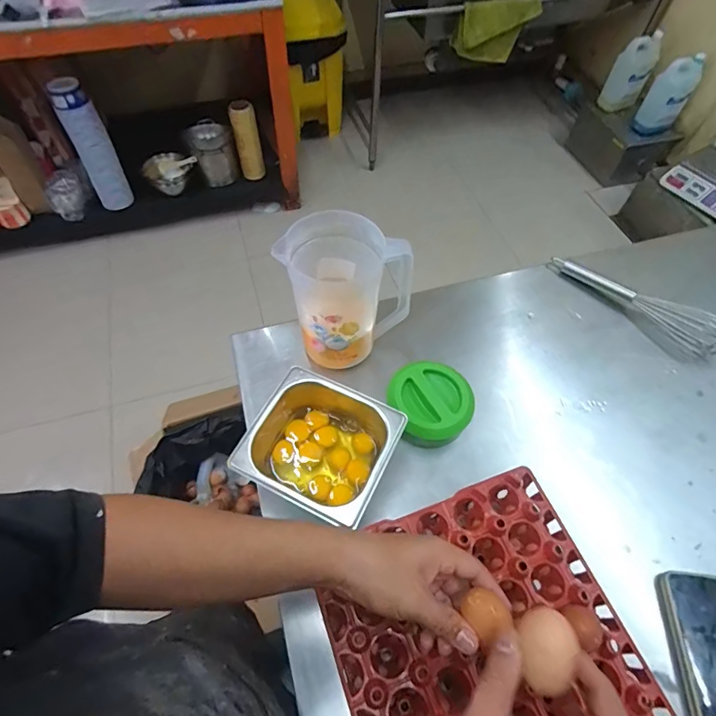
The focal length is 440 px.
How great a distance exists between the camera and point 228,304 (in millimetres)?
2249

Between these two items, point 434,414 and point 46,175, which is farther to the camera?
point 46,175

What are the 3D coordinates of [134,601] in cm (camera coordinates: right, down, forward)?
(-17.9, 19.6, 35.2)

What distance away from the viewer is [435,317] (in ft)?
2.579

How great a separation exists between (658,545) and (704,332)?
36.3 centimetres

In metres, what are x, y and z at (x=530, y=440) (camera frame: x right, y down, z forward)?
(0.260, 0.125, 0.659)

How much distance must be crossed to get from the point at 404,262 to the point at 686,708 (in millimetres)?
611

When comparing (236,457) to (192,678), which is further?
(236,457)

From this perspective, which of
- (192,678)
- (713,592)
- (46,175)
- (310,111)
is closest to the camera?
(192,678)

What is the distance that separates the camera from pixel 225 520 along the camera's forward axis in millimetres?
367

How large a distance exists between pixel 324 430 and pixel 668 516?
486mm

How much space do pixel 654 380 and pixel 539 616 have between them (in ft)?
1.784

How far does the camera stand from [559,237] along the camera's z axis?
7.649ft

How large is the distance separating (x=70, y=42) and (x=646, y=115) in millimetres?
2295

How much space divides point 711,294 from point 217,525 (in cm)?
95.5

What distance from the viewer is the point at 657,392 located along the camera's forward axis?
0.700m

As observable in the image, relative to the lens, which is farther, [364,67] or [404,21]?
[364,67]

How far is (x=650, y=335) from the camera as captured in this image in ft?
2.468

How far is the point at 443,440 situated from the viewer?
63.1 centimetres

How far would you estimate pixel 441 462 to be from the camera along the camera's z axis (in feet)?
2.090

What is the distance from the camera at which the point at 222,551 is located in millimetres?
345

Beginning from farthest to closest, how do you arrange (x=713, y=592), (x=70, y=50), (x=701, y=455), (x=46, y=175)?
(x=46, y=175) → (x=70, y=50) → (x=701, y=455) → (x=713, y=592)

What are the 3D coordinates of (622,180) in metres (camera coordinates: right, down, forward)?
(1.340, -0.903, 2.223)
